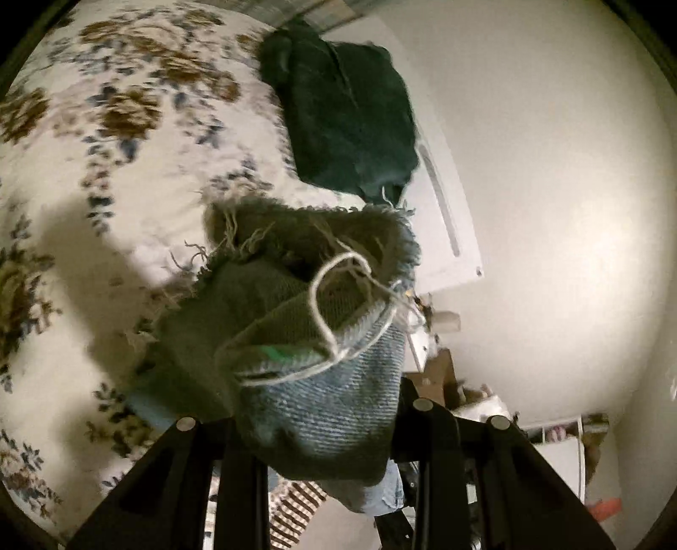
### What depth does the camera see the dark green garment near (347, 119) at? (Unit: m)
0.92 meters

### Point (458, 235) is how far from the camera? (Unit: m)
1.60 meters

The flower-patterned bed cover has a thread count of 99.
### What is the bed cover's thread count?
99

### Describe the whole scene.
A wide-angle view shows a black gripper holding a frayed denim piece with a loop of pale string. Behind it are a flower-patterned bed cover and a folded dark green cloth. A plain pale wall and some household clutter are visible on the right.

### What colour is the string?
Off-white

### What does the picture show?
A gripper holds a piece of frayed denim with a pale string on it, above a bed with a floral cover.

